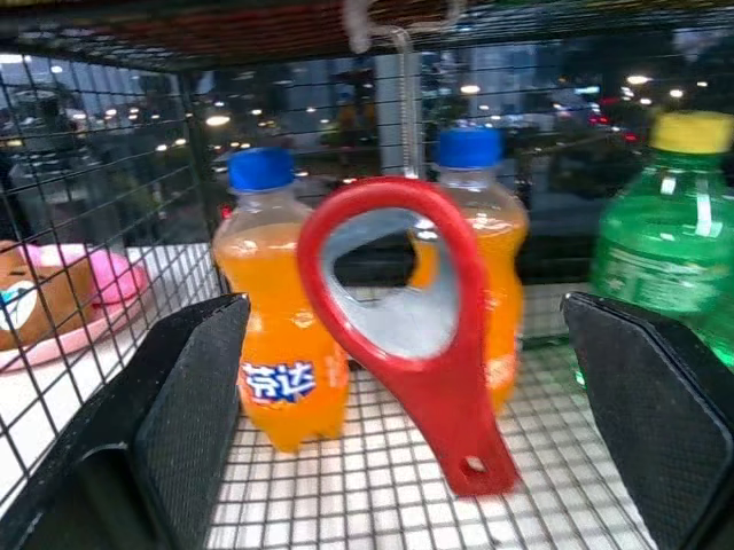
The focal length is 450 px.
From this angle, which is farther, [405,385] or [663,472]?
[405,385]

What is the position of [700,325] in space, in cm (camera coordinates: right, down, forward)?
(16.4, 2.5, 22.0)

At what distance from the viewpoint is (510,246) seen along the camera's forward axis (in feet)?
0.706

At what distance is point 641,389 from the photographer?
0.074 metres

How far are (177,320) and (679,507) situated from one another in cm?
8.5

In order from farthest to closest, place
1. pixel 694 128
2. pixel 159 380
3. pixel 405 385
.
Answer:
1. pixel 694 128
2. pixel 405 385
3. pixel 159 380

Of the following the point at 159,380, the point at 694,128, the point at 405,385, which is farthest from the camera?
the point at 694,128

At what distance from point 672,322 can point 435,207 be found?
0.051m

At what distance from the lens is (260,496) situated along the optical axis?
232 millimetres

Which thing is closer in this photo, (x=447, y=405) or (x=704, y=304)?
(x=447, y=405)

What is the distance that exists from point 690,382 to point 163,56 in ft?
0.918

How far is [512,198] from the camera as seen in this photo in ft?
0.722

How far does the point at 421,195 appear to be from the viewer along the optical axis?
0.103 metres

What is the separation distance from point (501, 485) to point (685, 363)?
0.273ft

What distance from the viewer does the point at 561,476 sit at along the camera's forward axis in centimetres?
22.8

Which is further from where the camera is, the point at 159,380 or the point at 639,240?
the point at 639,240

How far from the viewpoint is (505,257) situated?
21.3cm

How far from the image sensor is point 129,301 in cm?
43.4

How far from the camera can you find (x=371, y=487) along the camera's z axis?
9.15 inches

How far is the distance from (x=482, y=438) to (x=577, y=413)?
17.0 cm

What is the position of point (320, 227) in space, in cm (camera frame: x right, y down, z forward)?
(-1.2, -1.2, 11.2)

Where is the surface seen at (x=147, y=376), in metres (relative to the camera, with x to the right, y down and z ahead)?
(-0.031, 0.014, 0.064)

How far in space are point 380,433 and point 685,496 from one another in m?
0.213
